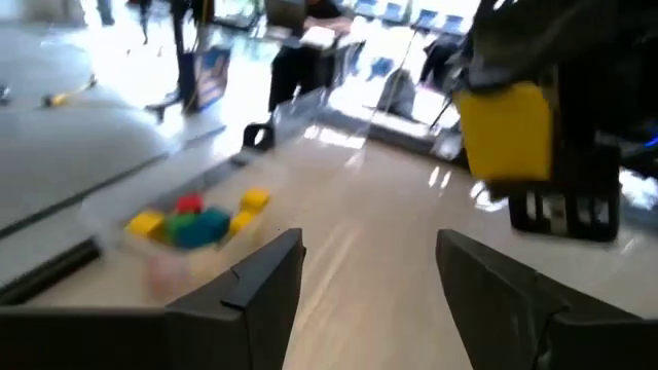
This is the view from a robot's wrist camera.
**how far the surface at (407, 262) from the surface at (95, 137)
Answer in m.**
2.64 metres

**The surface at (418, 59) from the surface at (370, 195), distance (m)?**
2.90 metres

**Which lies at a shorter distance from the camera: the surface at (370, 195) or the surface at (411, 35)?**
the surface at (370, 195)

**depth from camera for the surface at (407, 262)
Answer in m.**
0.44 metres

